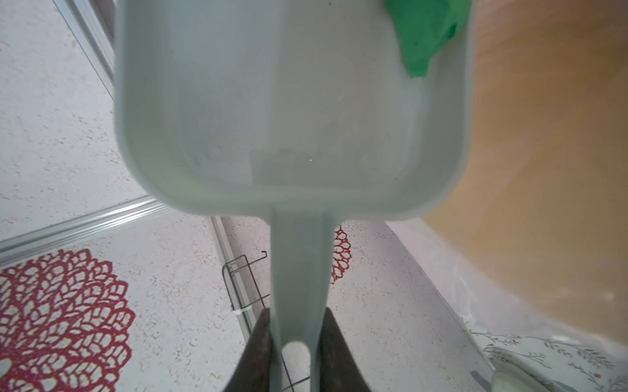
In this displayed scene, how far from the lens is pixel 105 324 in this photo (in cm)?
40.4

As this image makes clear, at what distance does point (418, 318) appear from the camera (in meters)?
0.483

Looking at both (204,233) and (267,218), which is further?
(204,233)

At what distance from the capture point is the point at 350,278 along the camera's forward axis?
1.667ft

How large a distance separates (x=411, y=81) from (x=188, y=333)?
19.61 inches

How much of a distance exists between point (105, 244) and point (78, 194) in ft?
0.374

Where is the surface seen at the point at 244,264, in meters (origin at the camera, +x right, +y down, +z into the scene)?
(-0.109, 0.137, 0.470)

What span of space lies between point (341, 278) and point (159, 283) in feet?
1.262

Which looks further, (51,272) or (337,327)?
(51,272)

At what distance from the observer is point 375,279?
51.4 centimetres

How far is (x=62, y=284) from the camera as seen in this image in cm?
42.5

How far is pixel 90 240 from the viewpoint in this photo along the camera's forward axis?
0.472 m

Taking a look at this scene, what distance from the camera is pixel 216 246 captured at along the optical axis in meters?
0.486

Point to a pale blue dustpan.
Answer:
[289,101]

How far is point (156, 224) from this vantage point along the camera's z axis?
50.8 centimetres

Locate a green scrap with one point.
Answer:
[425,33]

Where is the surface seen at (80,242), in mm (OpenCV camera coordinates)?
(-455, 95, 467)

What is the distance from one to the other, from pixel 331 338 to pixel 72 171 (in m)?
0.511

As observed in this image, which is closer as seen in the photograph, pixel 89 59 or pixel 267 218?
pixel 267 218
